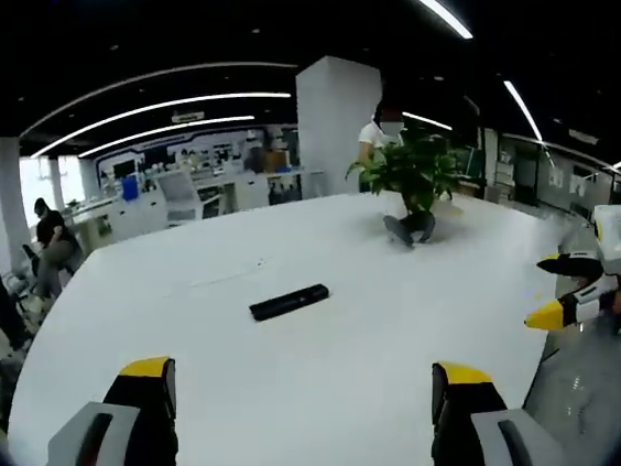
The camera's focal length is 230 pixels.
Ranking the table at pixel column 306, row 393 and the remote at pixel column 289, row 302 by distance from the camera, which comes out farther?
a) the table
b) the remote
b) the remote
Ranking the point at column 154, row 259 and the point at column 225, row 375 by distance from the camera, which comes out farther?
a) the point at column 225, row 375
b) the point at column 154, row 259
b) the point at column 154, row 259
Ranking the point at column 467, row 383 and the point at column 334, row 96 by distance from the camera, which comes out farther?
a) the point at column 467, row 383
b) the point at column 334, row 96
b) the point at column 334, row 96
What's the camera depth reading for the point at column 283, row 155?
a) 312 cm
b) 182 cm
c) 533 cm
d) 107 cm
a) 312 cm
